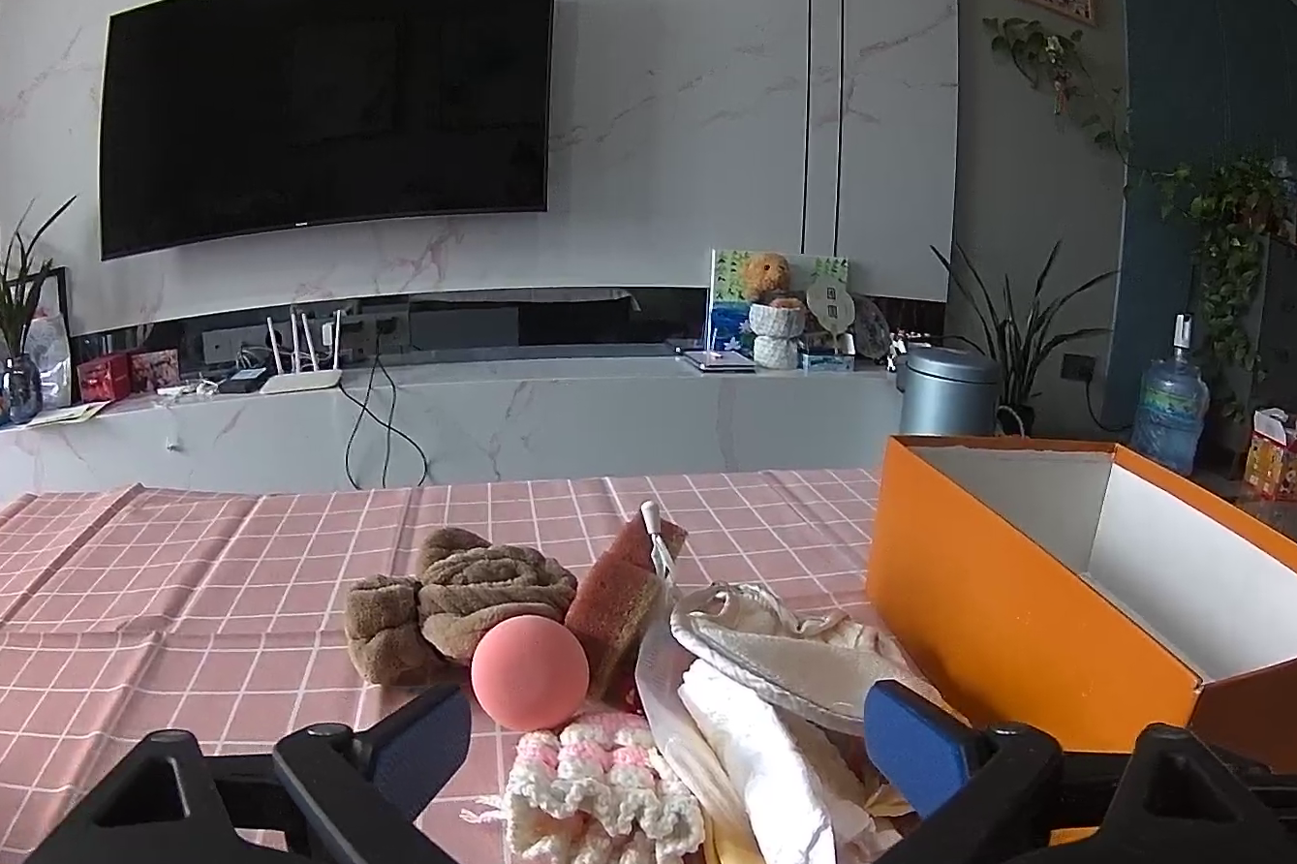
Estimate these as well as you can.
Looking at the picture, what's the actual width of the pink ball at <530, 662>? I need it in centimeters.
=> roughly 5.2cm
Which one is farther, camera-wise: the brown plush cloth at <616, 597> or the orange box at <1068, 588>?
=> The brown plush cloth is further.
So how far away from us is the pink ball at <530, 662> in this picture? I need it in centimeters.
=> The depth is 30.4cm.
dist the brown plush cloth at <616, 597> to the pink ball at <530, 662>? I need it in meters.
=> Roughly 0.055m.
